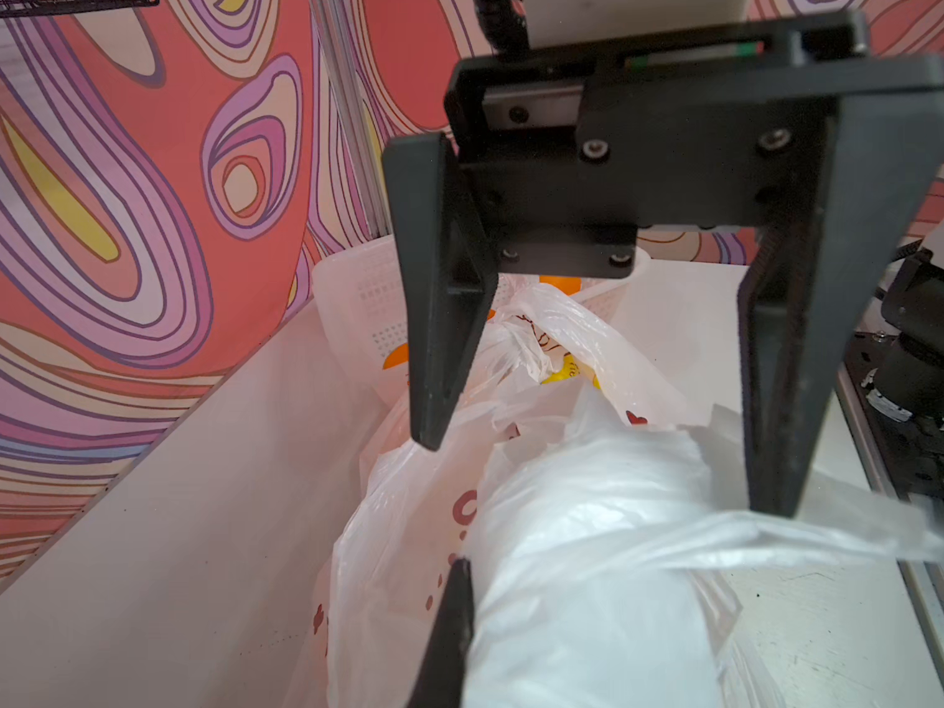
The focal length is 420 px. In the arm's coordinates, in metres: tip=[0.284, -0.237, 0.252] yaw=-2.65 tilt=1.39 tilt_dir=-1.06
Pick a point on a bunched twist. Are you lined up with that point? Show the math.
Bunched twist: pixel (522, 351)
Spot straight below the gripper: below the picture
Error right in the picture ≈ 0.027 m
Error up in the picture ≈ 0.194 m
Picture right, in the arm's axes = (cos(yaw), sin(yaw)) = (cos(-2.65), sin(-2.65)) = (-0.882, -0.472)
Picture up, in the arm's axes = (-sin(yaw), cos(yaw)) = (0.472, -0.882)
Move = error right × picture right + error up × picture up = 0.027 × (-0.882, -0.472) + 0.194 × (0.472, -0.882) = (0.068, -0.184) m
Goal = tip + move = (0.284, -0.237) + (0.068, -0.184) = (0.352, -0.421) m
Distance to move = √(0.068² + (-0.184)²) = 0.196 m
Lined up (within 0.02 m)? 0.196 ≥ 0.02, so no
